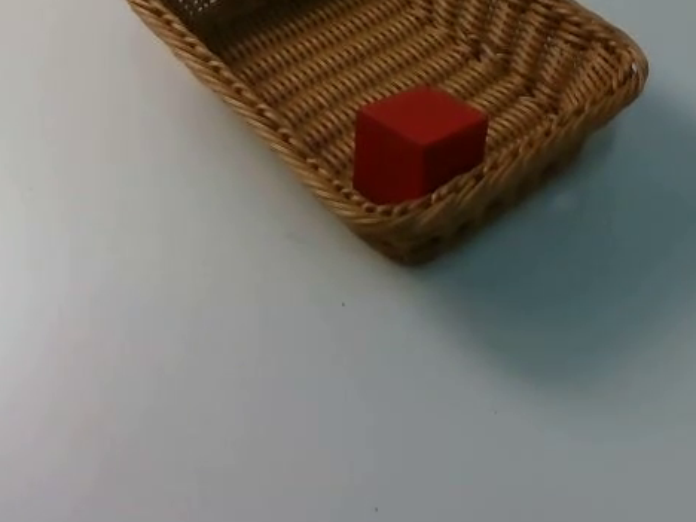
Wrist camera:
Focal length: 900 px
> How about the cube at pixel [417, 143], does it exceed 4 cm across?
Yep.
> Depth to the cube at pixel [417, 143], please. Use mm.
436
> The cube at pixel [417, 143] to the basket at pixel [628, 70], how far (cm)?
13.1
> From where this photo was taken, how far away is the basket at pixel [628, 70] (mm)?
489
